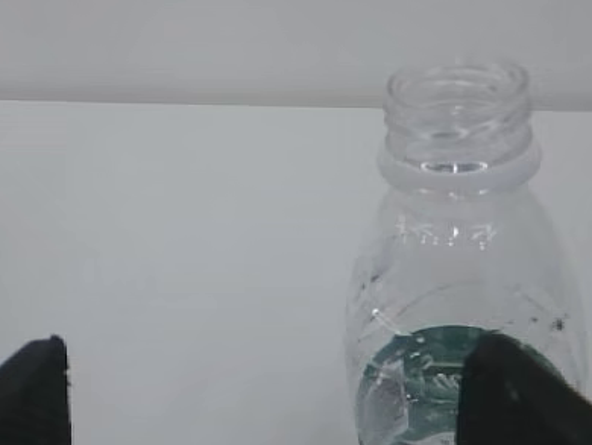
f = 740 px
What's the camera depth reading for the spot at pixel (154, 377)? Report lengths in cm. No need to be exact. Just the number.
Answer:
33
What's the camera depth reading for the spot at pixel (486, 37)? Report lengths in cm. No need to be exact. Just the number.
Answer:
49
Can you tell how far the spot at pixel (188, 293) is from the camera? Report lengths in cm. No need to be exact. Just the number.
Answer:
37
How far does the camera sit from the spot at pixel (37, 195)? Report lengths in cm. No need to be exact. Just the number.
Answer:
46
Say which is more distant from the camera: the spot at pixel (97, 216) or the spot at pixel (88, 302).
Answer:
spot at pixel (97, 216)
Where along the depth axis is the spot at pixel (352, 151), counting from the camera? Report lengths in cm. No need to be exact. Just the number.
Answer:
47
